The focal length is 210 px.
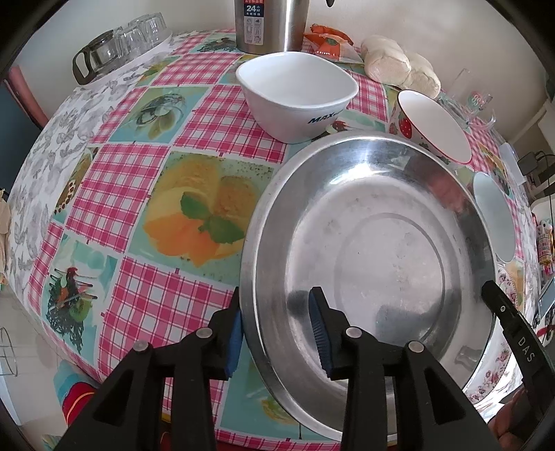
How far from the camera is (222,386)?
0.435 ft

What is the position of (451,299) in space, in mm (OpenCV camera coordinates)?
(154, 54, 135)

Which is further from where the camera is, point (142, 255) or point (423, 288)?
point (142, 255)

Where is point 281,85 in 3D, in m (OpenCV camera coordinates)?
(0.006, -0.183, 0.207)

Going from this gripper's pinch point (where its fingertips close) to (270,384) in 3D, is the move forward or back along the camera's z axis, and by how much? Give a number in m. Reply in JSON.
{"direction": "back", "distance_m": 0.043}

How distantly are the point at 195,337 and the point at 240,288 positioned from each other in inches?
1.39

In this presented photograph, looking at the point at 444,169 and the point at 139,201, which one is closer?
the point at 444,169

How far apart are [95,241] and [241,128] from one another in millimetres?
199

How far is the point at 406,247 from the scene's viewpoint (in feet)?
0.485

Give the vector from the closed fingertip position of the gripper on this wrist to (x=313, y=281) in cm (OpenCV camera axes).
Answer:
(2.4, -0.7, 0.4)

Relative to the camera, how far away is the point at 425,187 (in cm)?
15.6

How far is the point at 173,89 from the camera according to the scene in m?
0.228

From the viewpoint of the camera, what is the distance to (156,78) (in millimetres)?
238

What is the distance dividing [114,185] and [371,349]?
262mm

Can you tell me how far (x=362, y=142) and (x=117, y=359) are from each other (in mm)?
274

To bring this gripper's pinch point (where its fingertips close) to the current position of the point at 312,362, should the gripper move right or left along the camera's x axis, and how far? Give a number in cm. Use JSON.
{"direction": "right", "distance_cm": 2.3}

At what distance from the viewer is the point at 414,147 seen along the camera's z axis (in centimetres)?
14.2

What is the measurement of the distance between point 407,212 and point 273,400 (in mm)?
188

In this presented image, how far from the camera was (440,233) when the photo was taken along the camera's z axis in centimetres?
15.2

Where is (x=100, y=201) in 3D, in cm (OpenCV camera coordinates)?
(-19.6, -4.1, 17.4)

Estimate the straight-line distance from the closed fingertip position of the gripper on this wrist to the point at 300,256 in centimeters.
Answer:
2.9

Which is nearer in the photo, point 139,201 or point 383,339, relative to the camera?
point 383,339

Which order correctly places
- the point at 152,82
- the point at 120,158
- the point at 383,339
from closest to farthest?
1. the point at 383,339
2. the point at 120,158
3. the point at 152,82

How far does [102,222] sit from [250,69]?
0.727 feet

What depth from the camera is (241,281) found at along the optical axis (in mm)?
102

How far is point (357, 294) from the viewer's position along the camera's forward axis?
136 millimetres

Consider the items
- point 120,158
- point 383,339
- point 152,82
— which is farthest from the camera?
point 152,82
